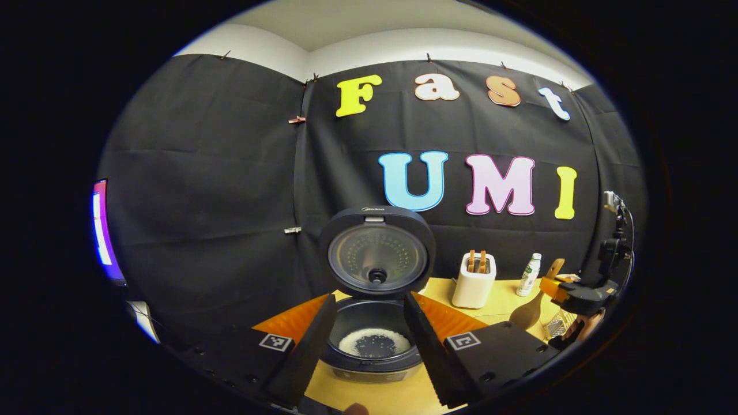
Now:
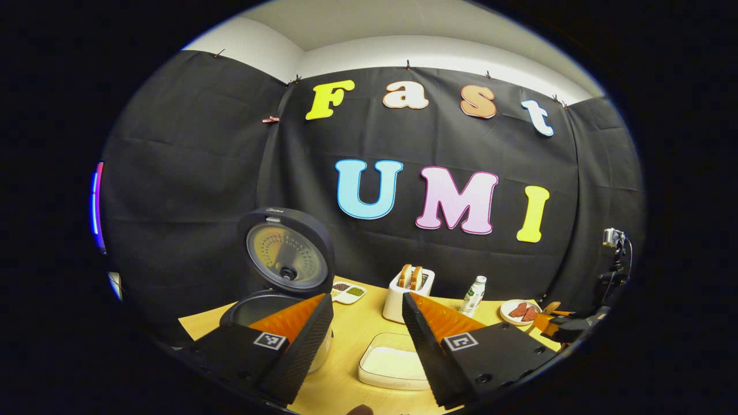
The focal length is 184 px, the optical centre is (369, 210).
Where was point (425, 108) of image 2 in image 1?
[457, 98]
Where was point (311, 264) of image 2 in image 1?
[406, 263]
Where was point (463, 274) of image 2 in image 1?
[514, 255]
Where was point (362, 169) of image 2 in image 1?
[408, 162]
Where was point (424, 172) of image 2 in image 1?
[469, 160]
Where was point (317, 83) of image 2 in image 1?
[340, 80]
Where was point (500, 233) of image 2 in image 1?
[541, 213]
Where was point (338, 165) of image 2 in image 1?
[381, 159]
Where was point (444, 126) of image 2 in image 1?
[479, 115]
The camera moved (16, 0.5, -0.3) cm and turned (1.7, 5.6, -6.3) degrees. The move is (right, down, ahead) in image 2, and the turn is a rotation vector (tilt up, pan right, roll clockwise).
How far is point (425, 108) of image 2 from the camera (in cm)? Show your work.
Match in image 1: (457, 98)
Lens distortion: too large to triangulate
Depth: about 74.7 cm
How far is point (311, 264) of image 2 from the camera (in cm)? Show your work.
Match in image 1: (406, 263)
Lens distortion: too large to triangulate
Depth: about 37.8 cm
